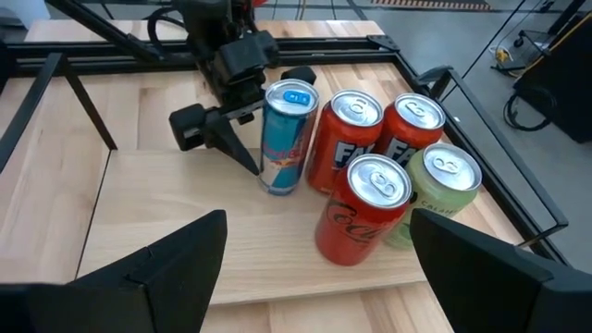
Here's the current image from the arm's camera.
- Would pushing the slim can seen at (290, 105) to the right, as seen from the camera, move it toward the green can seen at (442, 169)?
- yes
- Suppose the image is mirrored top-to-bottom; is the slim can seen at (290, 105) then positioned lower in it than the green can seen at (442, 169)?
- yes
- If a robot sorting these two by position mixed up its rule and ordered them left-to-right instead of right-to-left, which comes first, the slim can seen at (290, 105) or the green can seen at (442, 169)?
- the slim can
